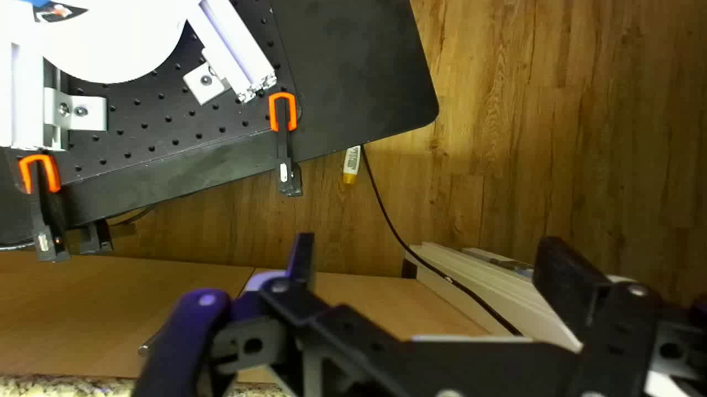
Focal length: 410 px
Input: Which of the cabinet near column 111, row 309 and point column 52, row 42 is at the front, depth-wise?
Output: Point column 52, row 42 is nearer the lens.
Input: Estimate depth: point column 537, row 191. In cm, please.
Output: The camera is 132 centimeters from point column 537, row 191.
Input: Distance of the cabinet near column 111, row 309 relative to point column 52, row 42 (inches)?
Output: I get 15 inches.
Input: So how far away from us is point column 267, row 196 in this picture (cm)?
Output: About 119 centimeters.
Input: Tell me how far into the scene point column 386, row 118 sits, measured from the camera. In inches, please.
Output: Around 18 inches.
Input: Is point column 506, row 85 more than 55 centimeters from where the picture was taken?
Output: yes
